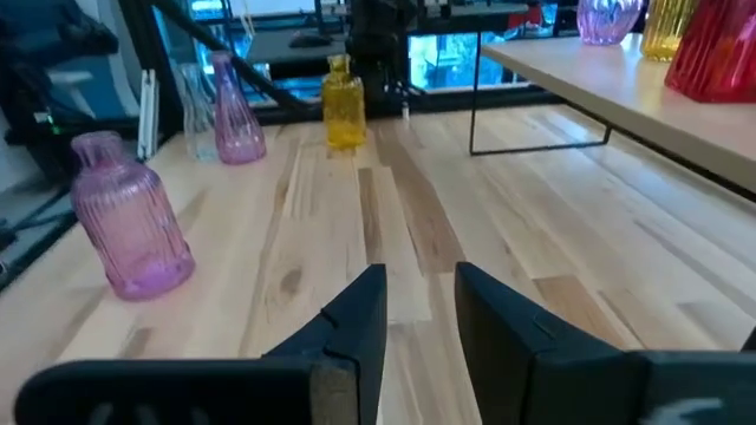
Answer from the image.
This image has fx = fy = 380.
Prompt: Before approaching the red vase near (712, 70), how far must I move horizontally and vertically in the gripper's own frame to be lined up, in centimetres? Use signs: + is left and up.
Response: -17.9, 5.6

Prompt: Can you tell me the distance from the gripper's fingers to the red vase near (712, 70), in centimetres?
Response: 23.4

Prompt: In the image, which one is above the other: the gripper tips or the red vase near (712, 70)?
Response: the red vase near (712, 70)

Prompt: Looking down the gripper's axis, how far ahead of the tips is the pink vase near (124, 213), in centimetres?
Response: 16.7

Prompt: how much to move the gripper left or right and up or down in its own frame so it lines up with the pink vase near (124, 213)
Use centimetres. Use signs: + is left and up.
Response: 20.3, -4.3

